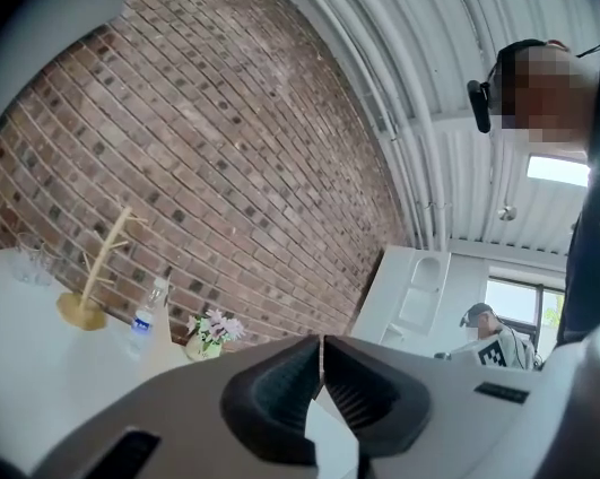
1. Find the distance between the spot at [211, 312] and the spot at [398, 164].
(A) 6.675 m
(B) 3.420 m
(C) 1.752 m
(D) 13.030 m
C
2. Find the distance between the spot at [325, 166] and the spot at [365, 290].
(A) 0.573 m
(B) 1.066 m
B
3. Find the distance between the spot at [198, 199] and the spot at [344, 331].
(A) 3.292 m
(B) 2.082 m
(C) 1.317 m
C
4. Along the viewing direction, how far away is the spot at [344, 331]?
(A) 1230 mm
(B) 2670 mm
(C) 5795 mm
A
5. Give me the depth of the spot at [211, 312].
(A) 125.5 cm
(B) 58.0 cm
B
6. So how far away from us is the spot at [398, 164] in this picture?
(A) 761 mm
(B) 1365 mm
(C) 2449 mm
B
